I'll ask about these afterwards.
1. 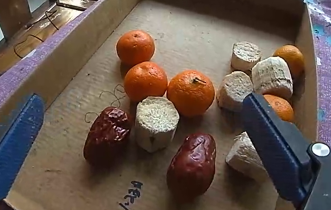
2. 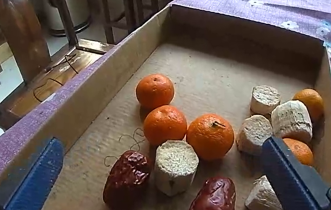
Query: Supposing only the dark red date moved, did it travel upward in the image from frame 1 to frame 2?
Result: No
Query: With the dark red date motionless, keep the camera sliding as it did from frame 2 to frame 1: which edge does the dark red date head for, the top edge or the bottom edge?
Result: The top edge
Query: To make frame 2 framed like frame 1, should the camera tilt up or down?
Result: Down
